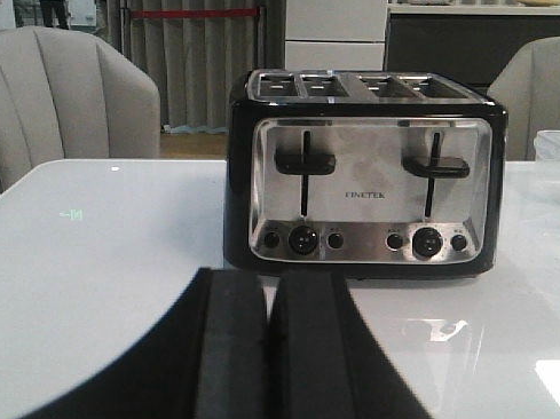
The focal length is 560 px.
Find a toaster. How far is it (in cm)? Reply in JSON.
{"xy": [365, 174], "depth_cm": 50.3}
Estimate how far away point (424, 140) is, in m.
0.492
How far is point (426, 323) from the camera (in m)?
0.476
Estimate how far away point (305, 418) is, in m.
0.073
